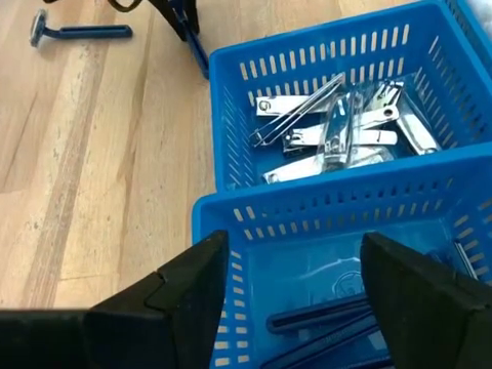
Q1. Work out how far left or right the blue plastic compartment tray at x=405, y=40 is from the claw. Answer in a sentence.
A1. The lateral shift required before the jaws line up with the blue plastic compartment tray at x=405, y=40 is 88 mm to the right.

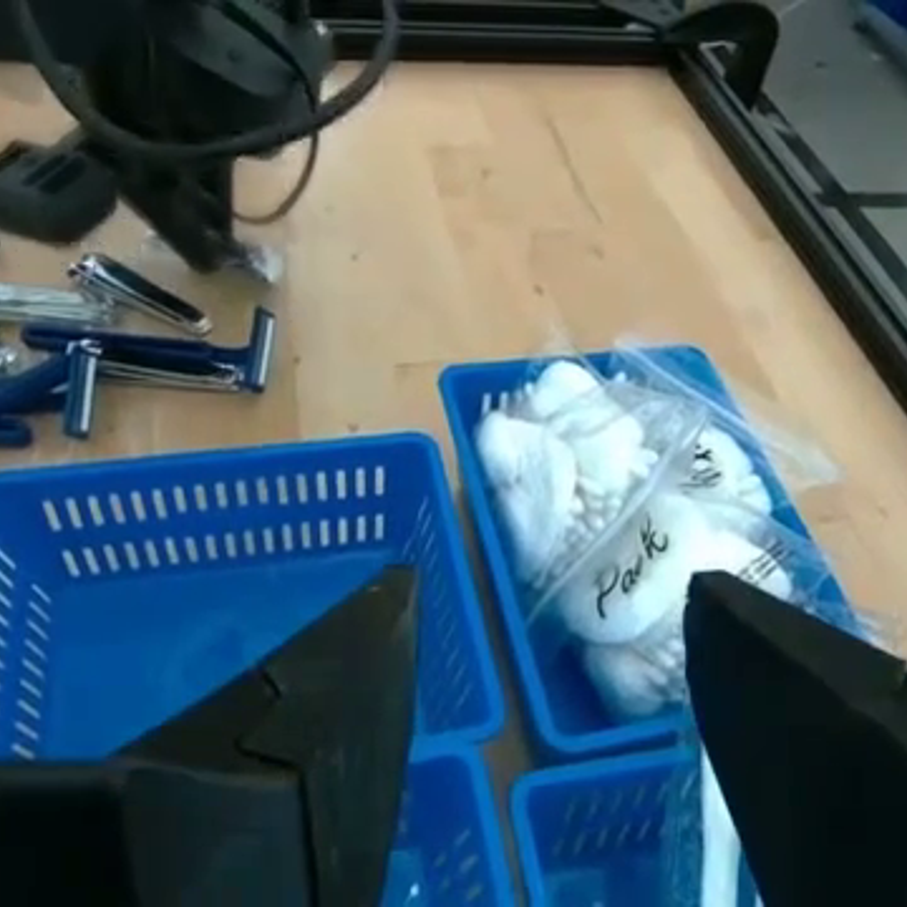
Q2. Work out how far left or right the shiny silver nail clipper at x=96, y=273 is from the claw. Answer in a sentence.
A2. The lateral shift required before the jaws line up with the shiny silver nail clipper at x=96, y=273 is 192 mm to the left.

